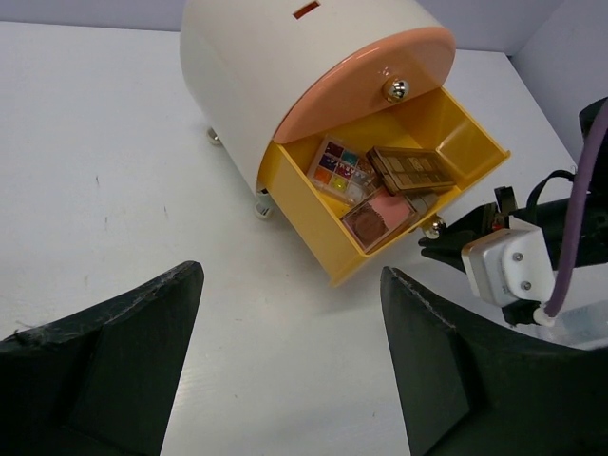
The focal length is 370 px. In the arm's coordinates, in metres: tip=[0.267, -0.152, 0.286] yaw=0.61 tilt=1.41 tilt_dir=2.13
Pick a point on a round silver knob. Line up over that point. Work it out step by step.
Round silver knob: at (395, 89)
Where the gripper would land: (222, 375)
Error right in the picture: about 0.100 m
Error up in the picture: about 0.201 m
Picture right, in the arm's axes = (cos(yaw), sin(yaw)) = (cos(0.61), sin(0.61)) = (0.820, 0.573)
Picture up, in the arm's axes = (-sin(yaw), cos(yaw)) = (-0.573, 0.820)
Move = error right * picture right + error up * picture up = 0.100 * (0.820, 0.573) + 0.201 * (-0.573, 0.820) = (-0.033, 0.222) m
New position = tip + move = (0.267, -0.152) + (-0.033, 0.222) = (0.234, 0.070) m
Length of the move = sqrt((-0.033)^2 + 0.222^2) = 0.224 m
Lined up before the move (within 0.02 m)? 0.224 >= 0.02, so no
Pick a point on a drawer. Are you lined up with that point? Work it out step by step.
Drawer: at (429, 121)
Where the gripper would land: (222, 375)
Error right in the picture: about 0.190 m
Error up in the picture: about 0.264 m
Picture right, in the arm's axes = (cos(yaw), sin(yaw)) = (cos(0.61), sin(0.61)) = (0.820, 0.573)
Picture up, in the arm's axes = (-sin(yaw), cos(yaw)) = (-0.573, 0.820)
Move = error right * picture right + error up * picture up = 0.190 * (0.820, 0.573) + 0.264 * (-0.573, 0.820) = (0.005, 0.325) m
New position = tip + move = (0.267, -0.152) + (0.005, 0.325) = (0.272, 0.173) m
Length of the move = sqrt(0.005^2 + 0.325^2) = 0.325 m
Lined up (within 0.02 m)? 0.325 >= 0.02, so no
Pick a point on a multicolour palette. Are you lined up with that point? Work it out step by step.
Multicolour palette: at (340, 173)
Where the gripper would land: (222, 375)
Error right in the picture: about 0.090 m
Error up in the picture: about 0.190 m
Picture right, in the arm's axes = (cos(yaw), sin(yaw)) = (cos(0.61), sin(0.61)) = (0.820, 0.573)
Picture up, in the arm's axes = (-sin(yaw), cos(yaw)) = (-0.573, 0.820)
Move = error right * picture right + error up * picture up = 0.090 * (0.820, 0.573) + 0.190 * (-0.573, 0.820) = (-0.035, 0.207) m
New position = tip + move = (0.267, -0.152) + (-0.035, 0.207) = (0.232, 0.055) m
Length of the move = sqrt((-0.035)^2 + 0.207^2) = 0.210 m
Lined up (within 0.02 m)? 0.210 >= 0.02, so no
